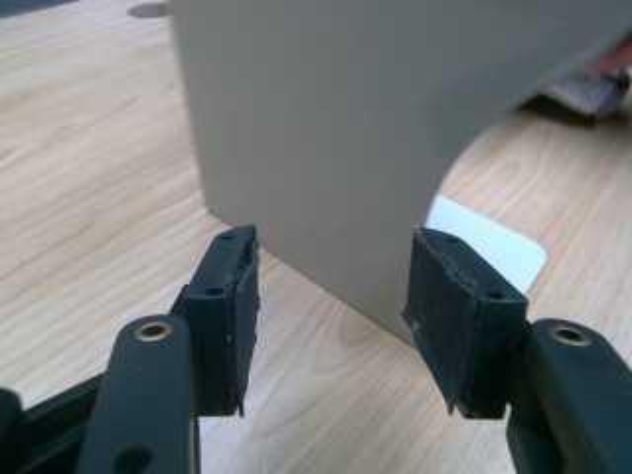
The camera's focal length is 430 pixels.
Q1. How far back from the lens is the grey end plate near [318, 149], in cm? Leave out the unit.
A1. 13.9

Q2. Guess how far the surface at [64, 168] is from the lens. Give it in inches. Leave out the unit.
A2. 9.0

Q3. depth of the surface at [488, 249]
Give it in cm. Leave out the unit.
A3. 19.6

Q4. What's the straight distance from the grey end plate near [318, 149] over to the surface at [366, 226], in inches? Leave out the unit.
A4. 1.2

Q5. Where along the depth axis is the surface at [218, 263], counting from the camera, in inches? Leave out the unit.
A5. 3.3

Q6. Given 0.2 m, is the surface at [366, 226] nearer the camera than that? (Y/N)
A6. Y

